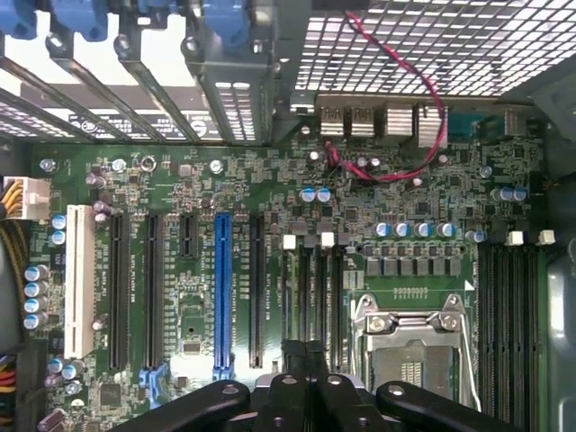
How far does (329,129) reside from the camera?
20.6 cm

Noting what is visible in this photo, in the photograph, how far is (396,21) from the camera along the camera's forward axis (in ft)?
0.396

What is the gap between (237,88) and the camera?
0.129 metres

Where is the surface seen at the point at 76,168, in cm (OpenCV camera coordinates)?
(-12.9, -3.1, 21.4)

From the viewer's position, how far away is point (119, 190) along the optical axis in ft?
0.706

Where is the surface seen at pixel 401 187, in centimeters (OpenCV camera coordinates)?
(7.3, -2.1, 22.6)

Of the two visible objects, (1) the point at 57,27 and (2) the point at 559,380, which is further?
(2) the point at 559,380

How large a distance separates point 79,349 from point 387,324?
0.181 m

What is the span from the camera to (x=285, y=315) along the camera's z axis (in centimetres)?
21.8

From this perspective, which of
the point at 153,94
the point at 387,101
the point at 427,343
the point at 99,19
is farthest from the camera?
the point at 427,343

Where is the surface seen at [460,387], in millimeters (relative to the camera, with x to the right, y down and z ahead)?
(109, 106, 221)

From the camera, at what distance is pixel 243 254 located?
0.717ft

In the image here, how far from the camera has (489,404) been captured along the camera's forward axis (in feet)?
0.729

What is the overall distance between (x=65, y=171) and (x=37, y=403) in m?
0.134

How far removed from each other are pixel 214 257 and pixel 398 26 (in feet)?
0.502

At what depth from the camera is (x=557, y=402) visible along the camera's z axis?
222mm

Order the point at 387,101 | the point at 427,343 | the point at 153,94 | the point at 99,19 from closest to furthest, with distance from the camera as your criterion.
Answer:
the point at 99,19 → the point at 153,94 → the point at 387,101 → the point at 427,343

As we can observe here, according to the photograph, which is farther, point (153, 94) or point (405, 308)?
point (405, 308)

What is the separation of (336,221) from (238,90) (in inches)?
4.50

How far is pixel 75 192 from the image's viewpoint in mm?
213

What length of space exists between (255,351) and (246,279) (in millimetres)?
44

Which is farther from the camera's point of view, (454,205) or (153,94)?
(454,205)

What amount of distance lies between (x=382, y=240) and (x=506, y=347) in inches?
4.15
